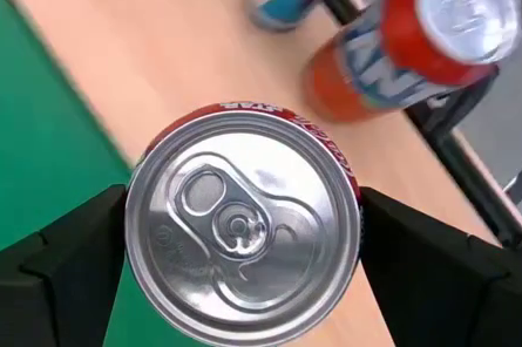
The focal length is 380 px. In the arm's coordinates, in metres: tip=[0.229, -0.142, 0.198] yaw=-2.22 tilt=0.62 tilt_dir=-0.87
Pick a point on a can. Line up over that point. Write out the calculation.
Can: at (244, 212)
Where the gripper would land: (244, 203)
Gap right in the image ≈ -0.008 m
Gap up in the image ≈ -0.003 m
Image right, in the arm's axes = (cos(yaw), sin(yaw)) = (cos(-2.22), sin(-2.22)) = (-0.605, -0.797)
Image up, in the arm's axes = (-sin(yaw), cos(yaw)) = (0.797, -0.605)
Move = gap right × image right + gap up × image up = -0.008 × (-0.605, -0.797) + (-0.003) × (0.797, -0.605) = (0.002, 0.008) m
New position = tip + move = (0.229, -0.142) + (0.002, 0.008) = (0.231, -0.134) m
Distance to move = √(0.002² + 0.008²) = 0.008 m
Lined up before the move (within 0.02 m)? 0.008 < 0.02, so yes
